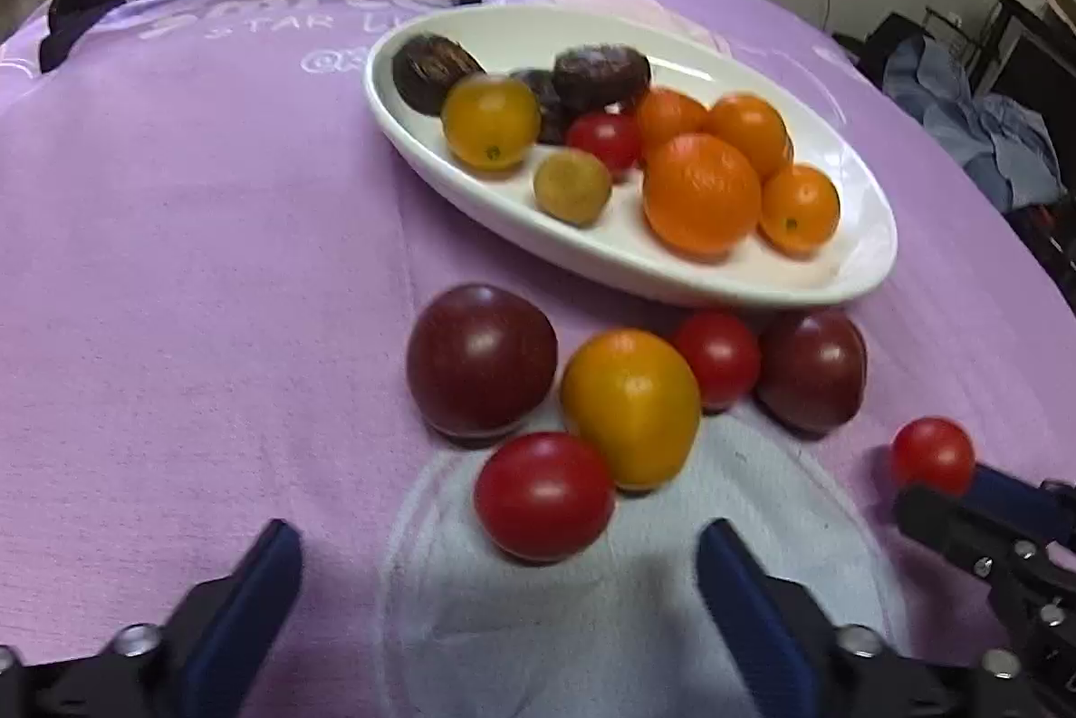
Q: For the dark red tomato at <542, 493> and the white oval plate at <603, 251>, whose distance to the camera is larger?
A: The white oval plate.
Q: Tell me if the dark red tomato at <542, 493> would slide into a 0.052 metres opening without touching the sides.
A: Yes.
